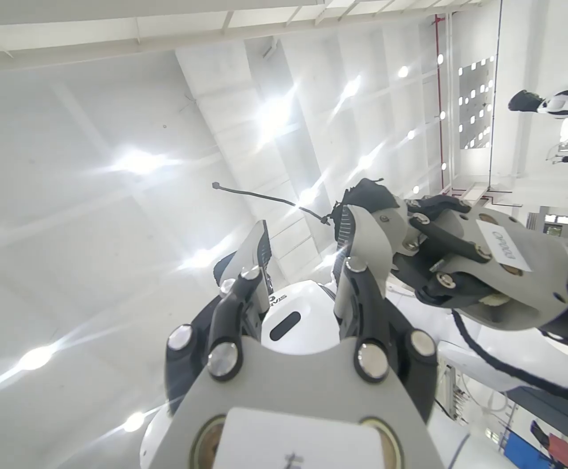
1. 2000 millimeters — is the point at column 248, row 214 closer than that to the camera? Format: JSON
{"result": false}
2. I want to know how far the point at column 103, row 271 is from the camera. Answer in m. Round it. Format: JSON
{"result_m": 2.05}
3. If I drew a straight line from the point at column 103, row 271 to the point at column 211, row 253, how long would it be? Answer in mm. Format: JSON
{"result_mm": 1036}
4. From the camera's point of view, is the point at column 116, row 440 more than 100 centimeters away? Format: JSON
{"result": true}
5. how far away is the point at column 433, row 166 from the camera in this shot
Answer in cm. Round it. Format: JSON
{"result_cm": 519}
